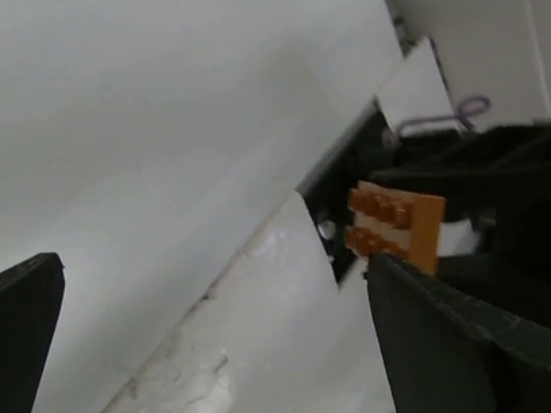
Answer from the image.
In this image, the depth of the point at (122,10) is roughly 37 centimeters.
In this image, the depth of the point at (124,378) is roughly 36 centimeters.
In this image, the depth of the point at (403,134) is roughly 70 centimeters.
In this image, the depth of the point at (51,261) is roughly 14 centimeters.
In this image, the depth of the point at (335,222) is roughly 56 centimeters.
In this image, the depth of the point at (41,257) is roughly 14 centimeters.
